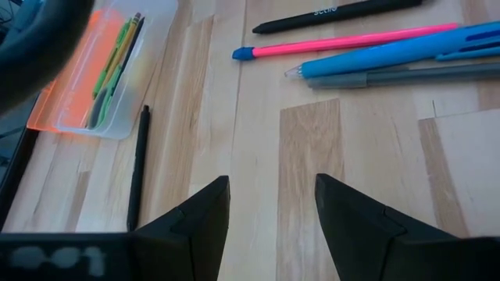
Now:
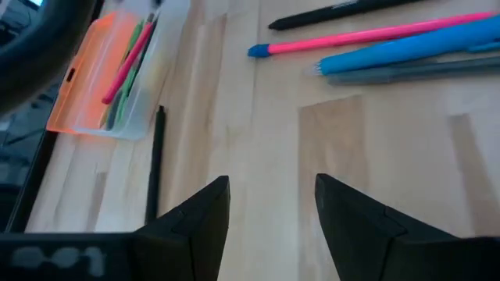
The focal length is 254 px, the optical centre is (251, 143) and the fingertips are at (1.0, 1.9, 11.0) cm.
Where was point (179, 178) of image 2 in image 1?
[162, 178]
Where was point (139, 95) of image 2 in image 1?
[124, 94]
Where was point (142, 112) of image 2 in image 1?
[127, 110]
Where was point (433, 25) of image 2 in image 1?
[406, 34]
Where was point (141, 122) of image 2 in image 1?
[125, 120]
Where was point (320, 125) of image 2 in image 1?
[300, 127]
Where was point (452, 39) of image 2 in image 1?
[422, 48]
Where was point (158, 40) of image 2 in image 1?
[144, 39]
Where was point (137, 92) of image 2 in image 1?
[122, 91]
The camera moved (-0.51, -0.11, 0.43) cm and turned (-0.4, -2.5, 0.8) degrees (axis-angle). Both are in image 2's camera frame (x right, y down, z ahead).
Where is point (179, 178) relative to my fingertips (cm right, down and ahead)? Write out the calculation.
In image 1: (162, 178)
Lens distortion: small
Without the rotation = (162, 178) rotated by (0.4, 2.5, -0.8) degrees = (175, 177)
Disparity in x = 175 - 179 = -4 px, too small to triangulate
Estimated depth ≈ 24.8 cm
Right of the camera = (x - centre x) * depth / focal length = (179 - 251) * 24.8 / 254 = -7.0 cm
Down from the camera = (y - centre y) * depth / focal length = (178 - 143) * 24.8 / 254 = 3.4 cm
From the fingertips = (right, down, depth) - fingertips = (-7.0, 3.4, 24.8) - (1.0, 1.9, 11.0) = (-8.0, 1.5, 13.8) cm
Would closing now pinch that exact spot? no
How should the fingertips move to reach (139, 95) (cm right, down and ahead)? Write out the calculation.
In image 1: (124, 94)
Lens distortion: small
Without the rotation = (124, 94) rotated by (0.4, 2.5, -0.8) degrees = (137, 95)
Disparity in x = 137 - 139 = -2 px, too small to triangulate
Estimated depth ≈ 28.8 cm
Right of the camera = (x - centre x) * depth / focal length = (139 - 251) * 28.8 / 254 = -12.7 cm
Down from the camera = (y - centre y) * depth / focal length = (95 - 143) * 28.8 / 254 = -5.4 cm
From the fingertips = (right, down, depth) - fingertips = (-12.7, -5.4, 28.8) - (1.0, 1.9, 11.0) = (-13.7, -7.3, 17.8) cm
Would closing now pinch that exact spot? no
